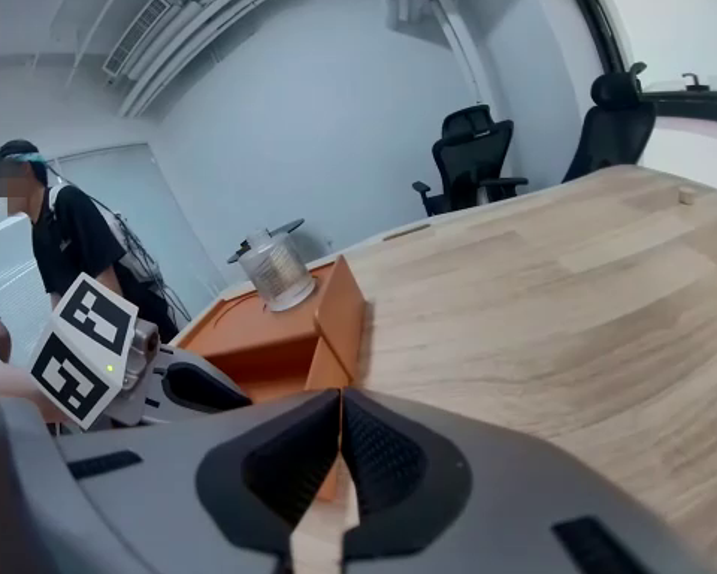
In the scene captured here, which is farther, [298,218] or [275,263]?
[298,218]

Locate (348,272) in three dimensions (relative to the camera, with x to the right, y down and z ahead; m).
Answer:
(-0.013, -0.019, 0.304)

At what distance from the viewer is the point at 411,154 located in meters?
1.78

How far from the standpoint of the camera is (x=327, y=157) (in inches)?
73.72

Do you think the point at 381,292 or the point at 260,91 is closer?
the point at 381,292

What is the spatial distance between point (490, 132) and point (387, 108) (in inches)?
40.94

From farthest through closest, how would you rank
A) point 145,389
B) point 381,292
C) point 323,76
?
point 323,76, point 381,292, point 145,389

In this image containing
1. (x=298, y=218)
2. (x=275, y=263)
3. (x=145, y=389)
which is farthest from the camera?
(x=298, y=218)

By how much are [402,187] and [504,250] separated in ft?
6.07

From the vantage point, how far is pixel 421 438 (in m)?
0.07

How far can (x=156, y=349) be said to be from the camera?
15.8 centimetres

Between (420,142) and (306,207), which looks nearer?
(420,142)

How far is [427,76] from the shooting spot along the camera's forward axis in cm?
141.6

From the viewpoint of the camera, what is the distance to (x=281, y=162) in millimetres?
1918

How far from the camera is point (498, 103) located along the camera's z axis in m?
1.19

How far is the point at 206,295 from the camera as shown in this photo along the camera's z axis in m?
2.24

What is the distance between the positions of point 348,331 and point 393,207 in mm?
2000

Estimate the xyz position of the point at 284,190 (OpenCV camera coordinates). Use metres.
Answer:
(-0.729, -0.962, 2.056)

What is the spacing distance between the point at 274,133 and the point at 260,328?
88.85 inches

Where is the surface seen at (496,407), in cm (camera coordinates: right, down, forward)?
(10.3, 8.9, 14.5)

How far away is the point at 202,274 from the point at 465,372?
279.1 centimetres

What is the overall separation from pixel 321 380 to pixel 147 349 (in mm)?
153

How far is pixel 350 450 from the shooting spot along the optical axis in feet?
0.30
